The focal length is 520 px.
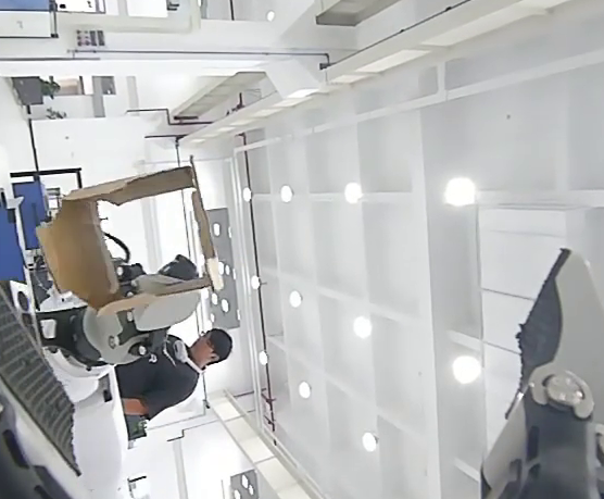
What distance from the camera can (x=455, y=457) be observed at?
5481 mm

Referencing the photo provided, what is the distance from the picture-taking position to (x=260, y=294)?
7.524 metres

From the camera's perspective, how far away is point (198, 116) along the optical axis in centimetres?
713.5

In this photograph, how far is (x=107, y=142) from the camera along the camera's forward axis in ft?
21.248

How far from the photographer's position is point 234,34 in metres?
5.737

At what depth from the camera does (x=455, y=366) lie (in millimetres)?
5461

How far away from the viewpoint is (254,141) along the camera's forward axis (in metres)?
7.435

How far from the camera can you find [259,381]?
741.5 centimetres

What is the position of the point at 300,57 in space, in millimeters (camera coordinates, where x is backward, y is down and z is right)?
(-5864, -2184, -17)

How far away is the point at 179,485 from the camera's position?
6.177m
